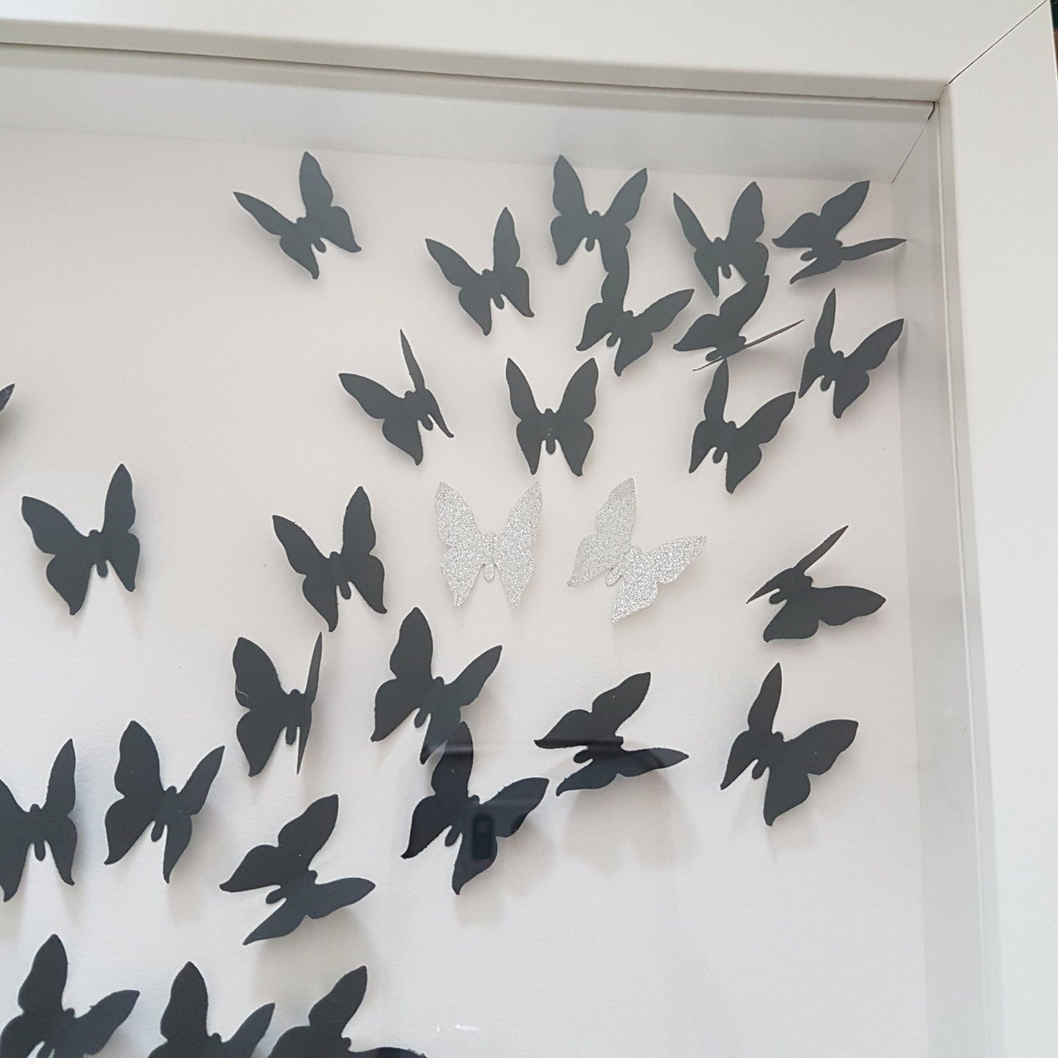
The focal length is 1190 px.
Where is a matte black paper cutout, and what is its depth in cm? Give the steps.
Pixel: (468, 810)
Endpoints: (453, 891), (468, 728)
Apparent span = √((468 - 453)² + (891 - 728)²) = 164 px
Real span ≈ 3.6 cm
Depth = focal length · real span / apparent span = 1190 · 3.6 / 164 = 26.1 cm
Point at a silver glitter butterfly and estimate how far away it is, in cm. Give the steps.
Pixel: (630, 556)
Endpoints: (596, 515), (657, 592)
Apparent span = √((657 - 596)² + (592 - 515)²) = 98 px
Real span ≈ 2.3 cm
Depth = focal length · real span / apparent span = 1190 · 2.3 / 98 = 27.9 cm
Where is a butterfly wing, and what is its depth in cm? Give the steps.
Pixel: (133, 791)
Endpoints: (116, 862), (143, 728)
Apparent span = √((143 - 116)² + (862 - 728)²) = 137 px
Real span ≈ 3.0 cm
Depth = focal length · real span / apparent span = 1190 · 3.0 / 137 = 26.1 cm
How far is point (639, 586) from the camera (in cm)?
27.0
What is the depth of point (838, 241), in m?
0.283
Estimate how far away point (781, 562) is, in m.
0.274
